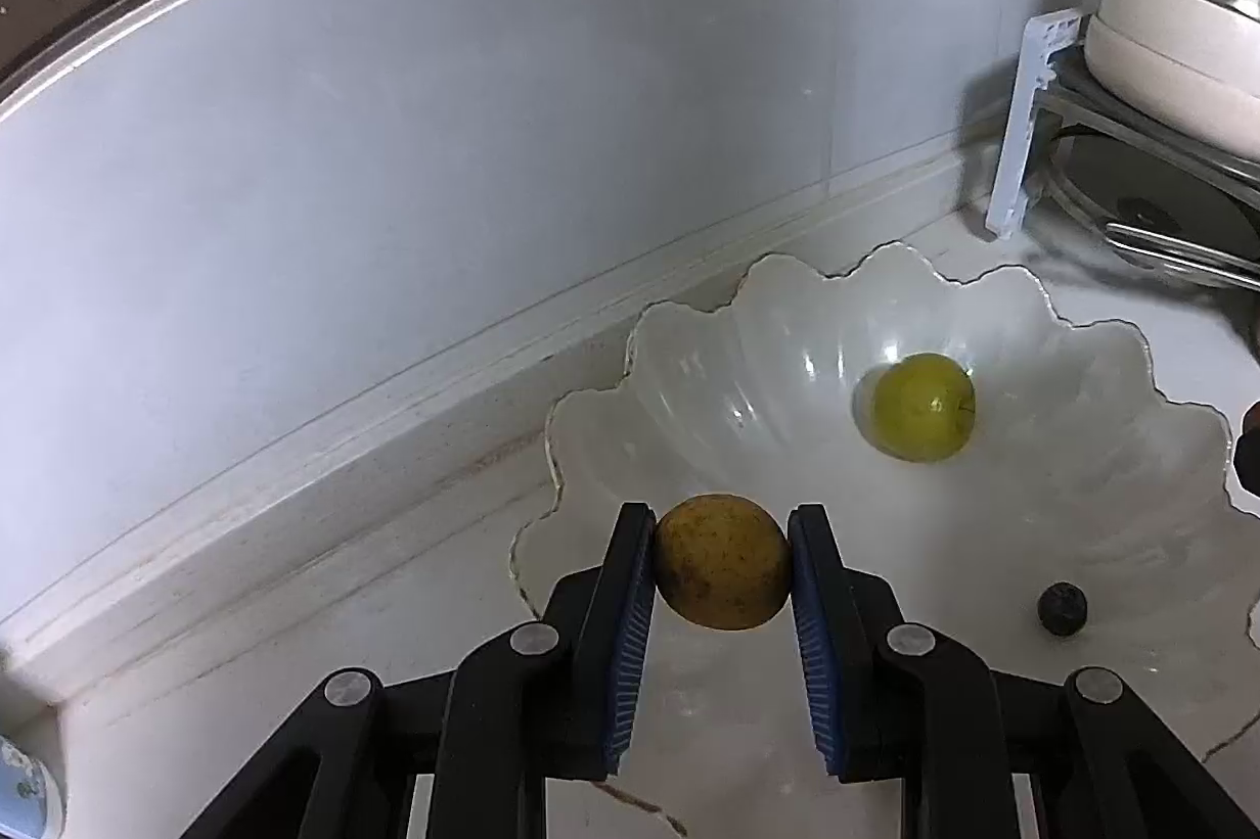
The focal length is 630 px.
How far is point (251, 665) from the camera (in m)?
0.207
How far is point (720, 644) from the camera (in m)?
0.218
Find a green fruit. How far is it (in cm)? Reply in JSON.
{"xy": [924, 408], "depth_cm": 25.6}
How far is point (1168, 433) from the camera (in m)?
0.228
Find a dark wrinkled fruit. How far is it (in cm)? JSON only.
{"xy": [1061, 606], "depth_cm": 20.8}
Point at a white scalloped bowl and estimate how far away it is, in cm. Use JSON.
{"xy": [1083, 477], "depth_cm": 25.5}
